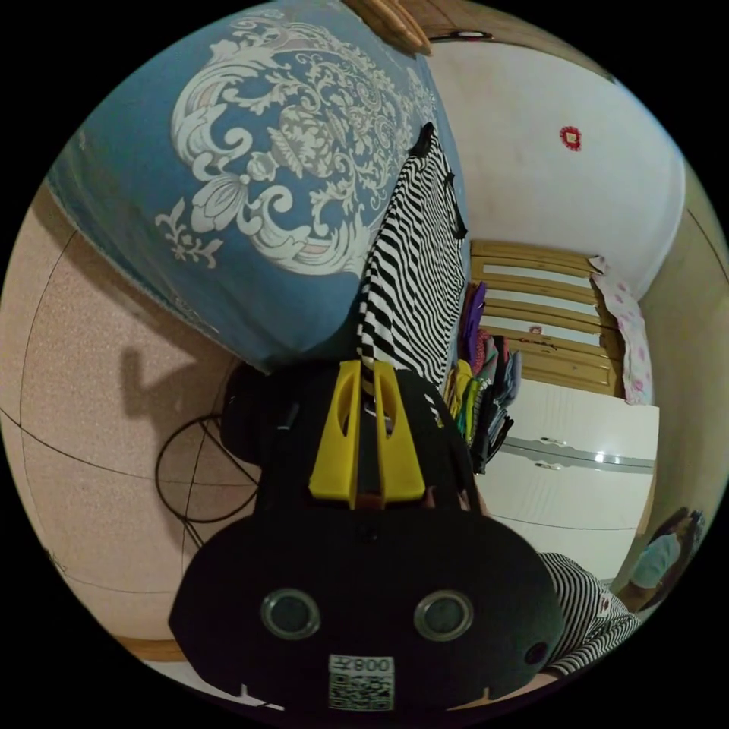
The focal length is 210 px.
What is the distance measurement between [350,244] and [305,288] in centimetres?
6.6

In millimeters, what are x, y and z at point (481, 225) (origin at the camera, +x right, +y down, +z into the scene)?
(1481, -1874, 2149)

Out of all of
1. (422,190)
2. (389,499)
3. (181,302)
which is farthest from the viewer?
(422,190)

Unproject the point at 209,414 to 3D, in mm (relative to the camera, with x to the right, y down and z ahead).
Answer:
(-508, 142, 578)

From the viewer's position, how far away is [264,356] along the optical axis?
26.2cm

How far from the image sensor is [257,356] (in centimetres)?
26.8

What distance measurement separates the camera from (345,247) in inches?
6.81

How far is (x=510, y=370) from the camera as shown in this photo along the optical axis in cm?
130.3

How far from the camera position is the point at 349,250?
178 mm

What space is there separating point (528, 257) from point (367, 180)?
292.0 centimetres

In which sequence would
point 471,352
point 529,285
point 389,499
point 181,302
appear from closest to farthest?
point 389,499 → point 181,302 → point 471,352 → point 529,285

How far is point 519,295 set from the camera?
74.27 inches

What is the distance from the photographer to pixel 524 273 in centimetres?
192.9

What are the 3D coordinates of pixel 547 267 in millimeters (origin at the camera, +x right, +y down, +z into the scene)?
(2153, -1232, 1816)

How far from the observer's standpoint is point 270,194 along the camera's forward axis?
0.098 meters

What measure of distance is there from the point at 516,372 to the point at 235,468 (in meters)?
1.701

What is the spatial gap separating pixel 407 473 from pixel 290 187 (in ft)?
0.576

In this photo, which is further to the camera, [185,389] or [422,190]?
[185,389]

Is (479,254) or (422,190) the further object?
(479,254)

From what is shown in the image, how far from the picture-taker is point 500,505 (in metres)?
1.278

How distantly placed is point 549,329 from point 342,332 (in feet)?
7.695

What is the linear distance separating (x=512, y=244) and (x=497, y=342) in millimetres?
1888

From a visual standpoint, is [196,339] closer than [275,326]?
No
